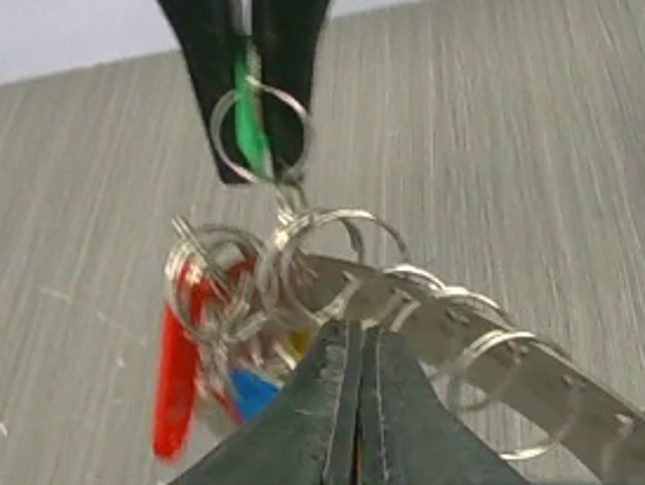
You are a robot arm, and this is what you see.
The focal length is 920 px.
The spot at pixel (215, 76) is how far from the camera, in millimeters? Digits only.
160
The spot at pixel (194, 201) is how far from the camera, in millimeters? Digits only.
596
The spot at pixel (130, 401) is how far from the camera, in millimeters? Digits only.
499
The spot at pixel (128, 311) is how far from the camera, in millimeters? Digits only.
545
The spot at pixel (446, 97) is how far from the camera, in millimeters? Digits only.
591
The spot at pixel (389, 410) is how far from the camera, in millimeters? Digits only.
102
